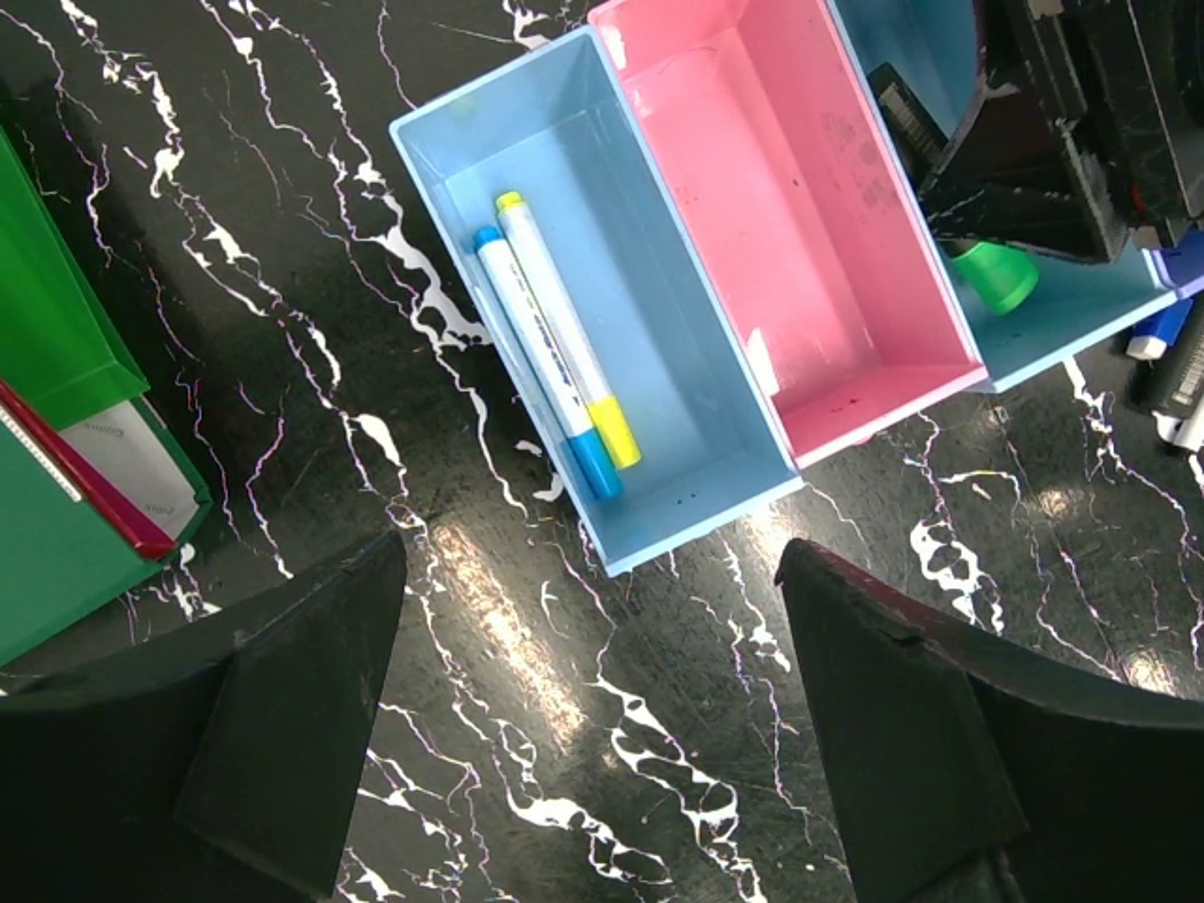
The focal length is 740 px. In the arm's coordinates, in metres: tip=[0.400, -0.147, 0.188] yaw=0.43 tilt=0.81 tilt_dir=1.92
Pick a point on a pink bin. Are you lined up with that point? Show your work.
Pink bin: at (745, 93)
Spot straight below the gripper: (573, 494)
Error right in the picture ≈ 0.074 m
Error up in the picture ≈ 0.165 m
Picture right, in the arm's axes = (cos(yaw), sin(yaw)) = (cos(0.43), sin(0.43)) = (0.909, 0.417)
Picture up, in the arm's axes = (-sin(yaw), cos(yaw)) = (-0.417, 0.909)
Move = error right * picture right + error up * picture up = 0.074 * (0.909, 0.417) + 0.165 * (-0.417, 0.909) = (-0.002, 0.181) m
Goal = tip + move = (0.400, -0.147) + (-0.002, 0.181) = (0.398, 0.034) m
Length of the move = sqrt((-0.002)^2 + 0.181^2) = 0.181 m
Lined up (within 0.02 m)? 0.181 >= 0.02, so no
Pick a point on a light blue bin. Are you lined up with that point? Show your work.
Light blue bin: at (546, 130)
Spot straight below the gripper: (573, 494)
Error right in the picture ≈ -0.010 m
Error up in the picture ≈ 0.146 m
Picture right, in the arm's axes = (cos(yaw), sin(yaw)) = (cos(0.43), sin(0.43)) = (0.909, 0.417)
Picture up, in the arm's axes = (-sin(yaw), cos(yaw)) = (-0.417, 0.909)
Move = error right * picture right + error up * picture up = -0.010 * (0.909, 0.417) + 0.146 * (-0.417, 0.909) = (-0.070, 0.129) m
Goal = tip + move = (0.400, -0.147) + (-0.070, 0.129) = (0.330, -0.018) m
Length of the move = sqrt((-0.070)^2 + 0.129^2) = 0.147 m
Lined up (within 0.02 m)? 0.147 >= 0.02, so no
